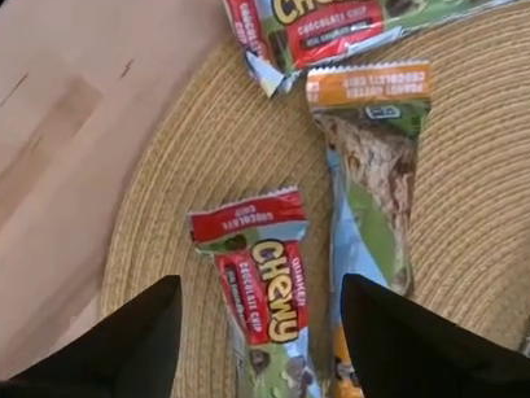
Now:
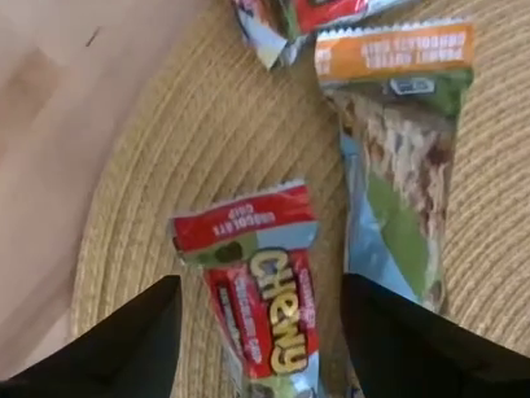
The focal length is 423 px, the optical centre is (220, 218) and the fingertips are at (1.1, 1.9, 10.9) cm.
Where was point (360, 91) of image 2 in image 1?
[341, 115]
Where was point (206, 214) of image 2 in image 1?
[217, 213]
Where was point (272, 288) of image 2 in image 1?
[270, 271]
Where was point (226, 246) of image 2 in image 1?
[233, 238]
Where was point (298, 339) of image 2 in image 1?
[291, 314]
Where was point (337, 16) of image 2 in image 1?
[323, 56]
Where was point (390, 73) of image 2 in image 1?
[366, 101]
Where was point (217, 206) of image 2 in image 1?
[225, 207]
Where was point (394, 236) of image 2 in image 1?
[369, 231]
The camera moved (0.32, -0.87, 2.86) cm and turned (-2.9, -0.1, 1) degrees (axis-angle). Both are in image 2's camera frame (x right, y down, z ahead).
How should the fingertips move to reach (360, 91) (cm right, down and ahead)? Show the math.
Match in image 1: (341, 115)
Lens distortion: small
Without the rotation = (341, 115) rotated by (2.9, 0.1, -1) degrees = (341, 90)
Parallax in x = 341 - 360 = -19 px
Pixels from centre = 341 - 220 = 121 px
Depth = (focal length × move right - pixels from centre × move ahead) / parallax = (423 × 0.32 - 121 × 2.86) / (-19) = (135.36 - 346.06) / (-19) = -210.7 / (-19) = 11.1 cm
Right of the camera = (x - centre x) × depth / focal length = (360 - 220) × 11.1 / 423 = 3.7 cm
Down from the camera = (y - centre y) × depth / focal length = (91 - 218) × 11.1 / 423 = -3.3 cm
Offset = (right, down, depth) - fingertips = (3.7, -3.3, 11.1) - (1.1, 1.9, 10.9) = (2.6, -5.2, 0.2) cm
Would closing now pinch that exact spot? no
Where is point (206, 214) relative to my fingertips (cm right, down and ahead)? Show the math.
Match in image 1: (217, 213)
Lens distortion: small
Without the rotation = (217, 213) rotated by (2.9, 0.1, -1) degrees = (217, 192)
Parallax in y = 192 - 214 = -22 px
Pixels from centre = 192 - 218 = -26 px
Depth = (focal length × move down - pixels from centre × move ahead) / parallax = (423 × (-0.87) - (-26) × 2.86) / (-22) = (-368.01 - (-74.36)) / (-22) = -293.65 / (-22) = 13.3 cm
Right of the camera = (x - centre x) × depth / focal length = (206 - 220) × 13.3 / 423 = -0.4 cm
Down from the camera = (y - centre y) × depth / focal length = (214 - 218) × 13.3 / 423 = -0.1 cm
Offset = (right, down, depth) - fingertips = (-0.4, -0.1, 13.3) - (1.1, 1.9, 10.9) = (-1.5, -2.0, 2.4) cm
Would closing now pinch that exact spot? no
